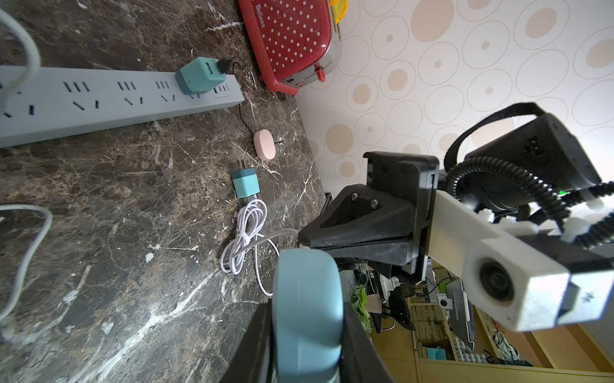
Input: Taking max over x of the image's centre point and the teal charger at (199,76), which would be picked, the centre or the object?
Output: The centre.
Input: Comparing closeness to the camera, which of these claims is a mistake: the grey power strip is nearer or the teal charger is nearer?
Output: The teal charger is nearer.
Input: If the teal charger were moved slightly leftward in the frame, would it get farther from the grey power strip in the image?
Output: No.
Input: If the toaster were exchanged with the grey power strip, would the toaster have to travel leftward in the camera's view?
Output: Yes.
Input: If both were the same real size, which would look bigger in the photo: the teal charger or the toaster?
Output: The teal charger.
